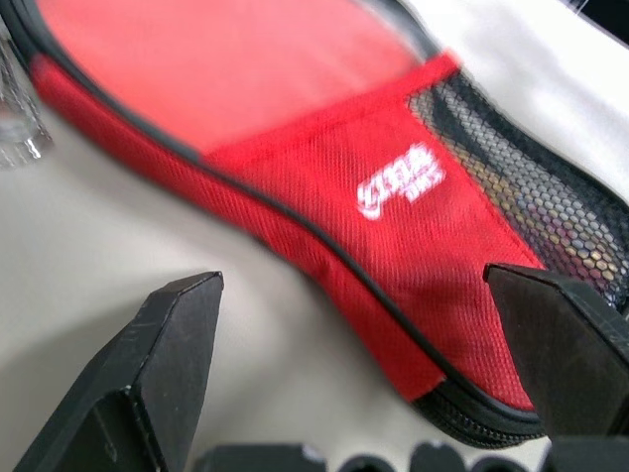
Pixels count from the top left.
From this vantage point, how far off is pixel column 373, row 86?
About 16.5 centimetres
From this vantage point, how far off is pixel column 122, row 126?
About 10.7 centimetres
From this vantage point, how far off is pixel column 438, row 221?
About 13.4 centimetres
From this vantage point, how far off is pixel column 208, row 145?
About 11.3 centimetres
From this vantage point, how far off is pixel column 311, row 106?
About 14.1 centimetres
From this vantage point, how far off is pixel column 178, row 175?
About 10.6 centimetres
